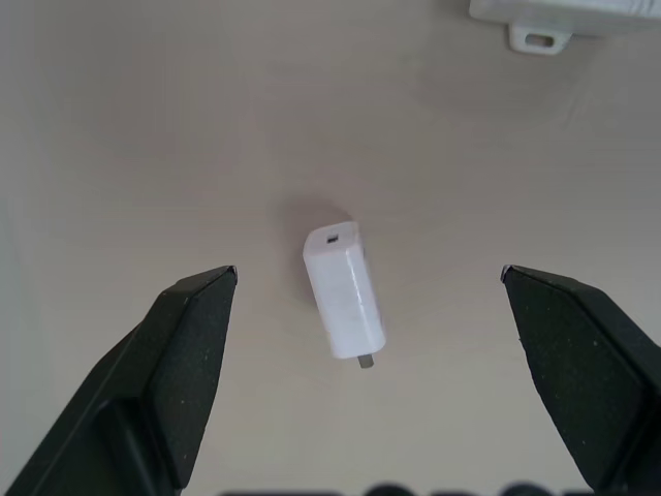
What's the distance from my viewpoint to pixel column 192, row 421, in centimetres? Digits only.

7.2

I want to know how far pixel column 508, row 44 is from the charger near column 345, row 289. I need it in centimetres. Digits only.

10.8

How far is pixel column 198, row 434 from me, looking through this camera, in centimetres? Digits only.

7.5

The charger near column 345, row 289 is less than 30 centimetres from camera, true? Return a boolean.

True

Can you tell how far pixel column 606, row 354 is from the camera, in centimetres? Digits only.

6.5

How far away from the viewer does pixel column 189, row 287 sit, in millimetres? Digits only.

82

